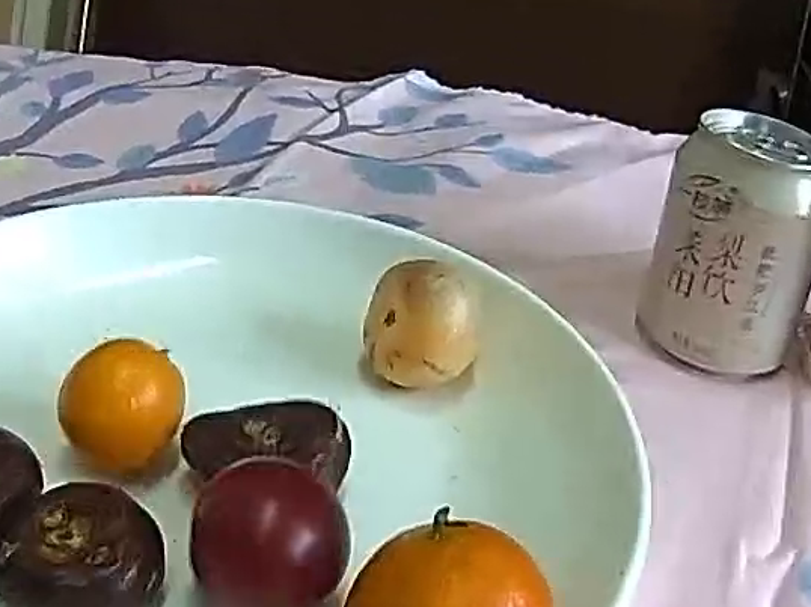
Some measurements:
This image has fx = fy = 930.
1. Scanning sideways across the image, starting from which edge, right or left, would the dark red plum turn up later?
right
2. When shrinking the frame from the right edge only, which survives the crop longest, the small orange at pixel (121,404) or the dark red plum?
the small orange
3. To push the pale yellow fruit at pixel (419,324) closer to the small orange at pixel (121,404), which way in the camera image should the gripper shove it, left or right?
left
